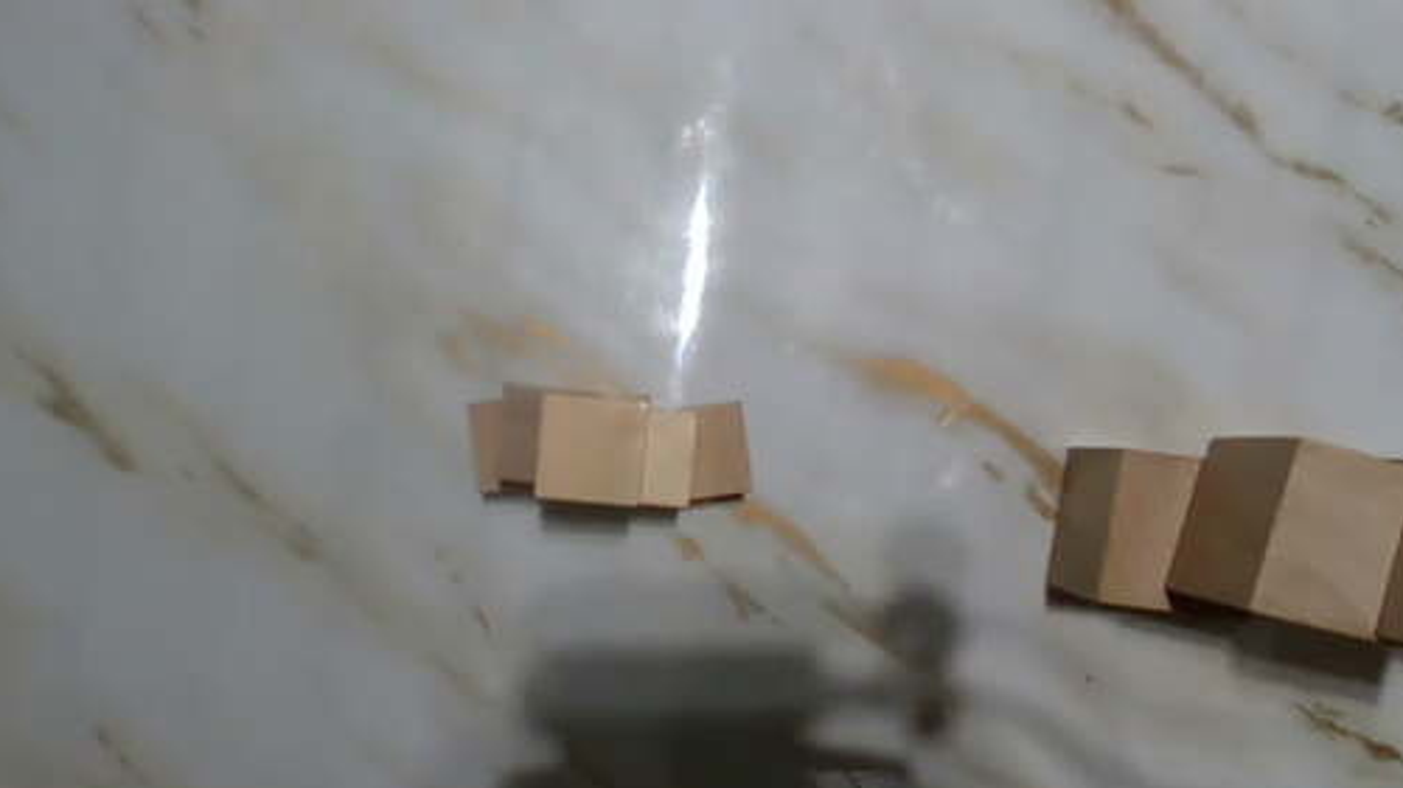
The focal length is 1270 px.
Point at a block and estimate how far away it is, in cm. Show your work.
Position in the image: (1297, 506)
Opposite edges: (1190, 503), (1394, 557)
Span in pixels = √((1394 - 1190)² + (557 - 503)²) = 211 px
Actual span ≈ 5.7 cm
Distance = focal length · actual span / span in pixels = 1270 · 5.7 / 211 = 34.3 cm
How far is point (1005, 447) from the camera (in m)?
0.439
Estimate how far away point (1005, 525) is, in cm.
44.1
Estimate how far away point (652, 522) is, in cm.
44.0
